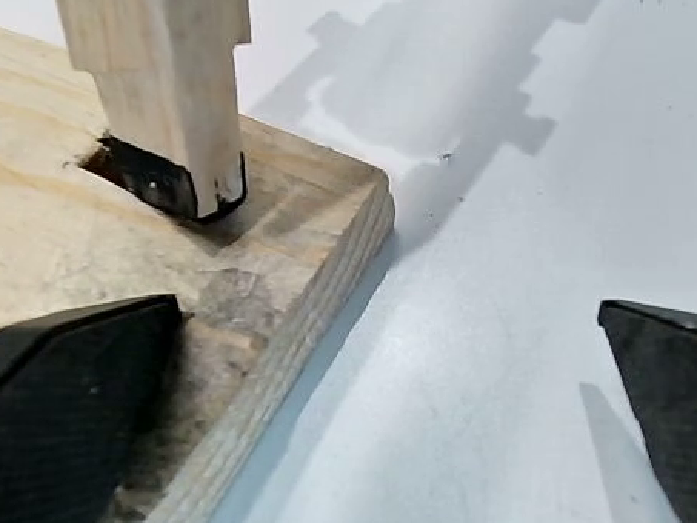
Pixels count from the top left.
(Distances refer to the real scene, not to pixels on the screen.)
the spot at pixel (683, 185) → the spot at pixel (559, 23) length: 90 mm.
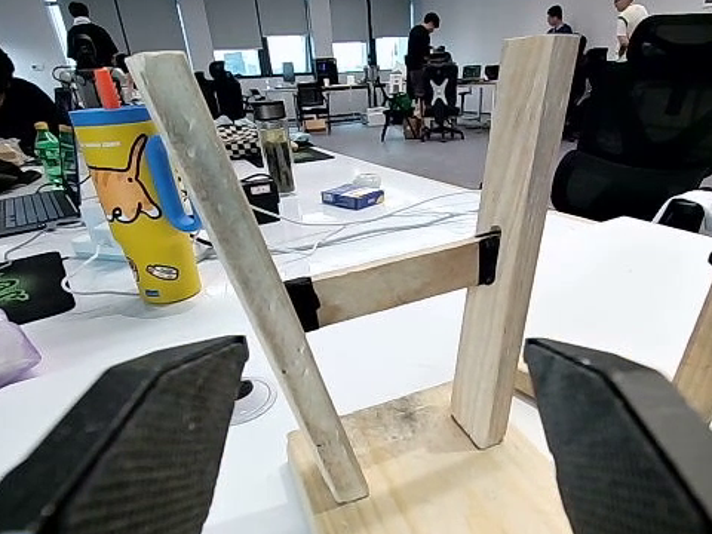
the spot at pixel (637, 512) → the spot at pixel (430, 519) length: 186 mm.
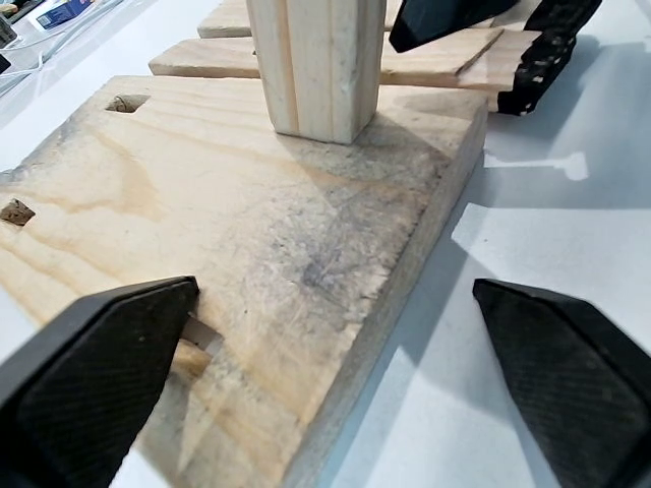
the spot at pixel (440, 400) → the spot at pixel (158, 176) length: 136 mm.
